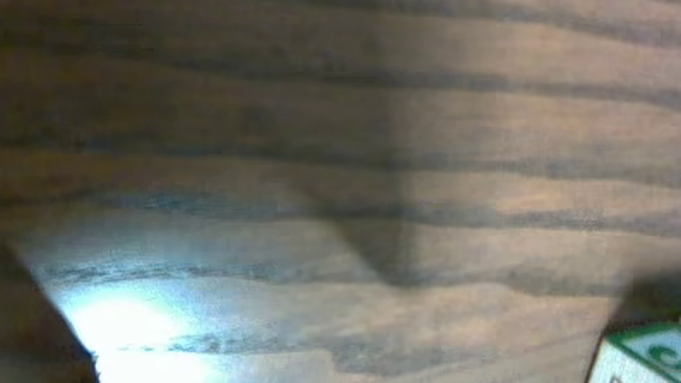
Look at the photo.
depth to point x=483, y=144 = 11 cm.
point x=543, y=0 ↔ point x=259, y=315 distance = 8 cm.
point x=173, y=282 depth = 9 cm.
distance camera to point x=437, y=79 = 10 cm.
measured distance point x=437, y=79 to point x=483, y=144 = 2 cm.
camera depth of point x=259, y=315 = 10 cm.
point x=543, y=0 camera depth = 11 cm.
